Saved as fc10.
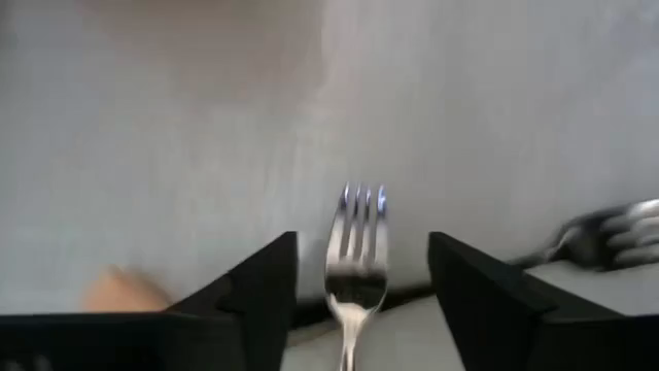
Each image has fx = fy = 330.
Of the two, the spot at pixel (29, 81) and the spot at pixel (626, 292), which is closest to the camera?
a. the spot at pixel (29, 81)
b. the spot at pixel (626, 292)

b. the spot at pixel (626, 292)

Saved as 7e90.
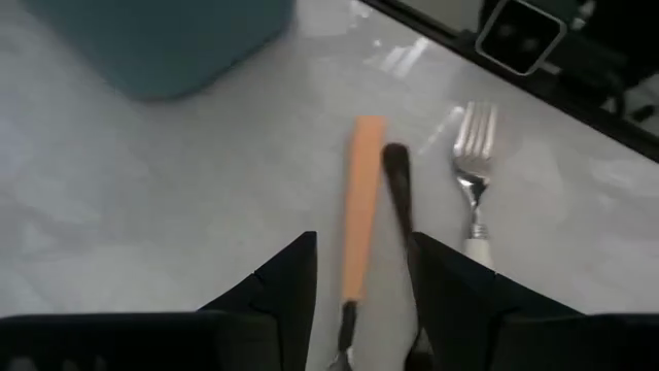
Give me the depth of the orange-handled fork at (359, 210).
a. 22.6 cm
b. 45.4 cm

a. 22.6 cm

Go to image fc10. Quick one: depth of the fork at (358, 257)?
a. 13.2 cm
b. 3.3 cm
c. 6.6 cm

a. 13.2 cm

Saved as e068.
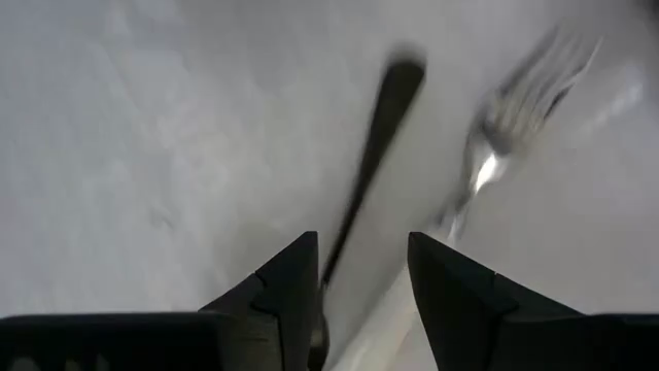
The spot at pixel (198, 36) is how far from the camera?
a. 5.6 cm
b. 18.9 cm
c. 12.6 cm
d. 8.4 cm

b. 18.9 cm

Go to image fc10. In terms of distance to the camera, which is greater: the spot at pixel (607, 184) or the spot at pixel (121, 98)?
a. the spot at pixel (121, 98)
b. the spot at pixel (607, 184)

a. the spot at pixel (121, 98)

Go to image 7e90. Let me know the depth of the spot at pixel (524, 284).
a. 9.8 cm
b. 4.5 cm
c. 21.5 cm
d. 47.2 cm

c. 21.5 cm

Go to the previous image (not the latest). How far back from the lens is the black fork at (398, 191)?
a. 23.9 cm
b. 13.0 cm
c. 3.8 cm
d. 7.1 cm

a. 23.9 cm

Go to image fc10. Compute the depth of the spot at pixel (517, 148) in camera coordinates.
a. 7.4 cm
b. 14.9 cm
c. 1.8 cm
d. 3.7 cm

b. 14.9 cm

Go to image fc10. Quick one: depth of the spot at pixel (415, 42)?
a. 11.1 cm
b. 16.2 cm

b. 16.2 cm

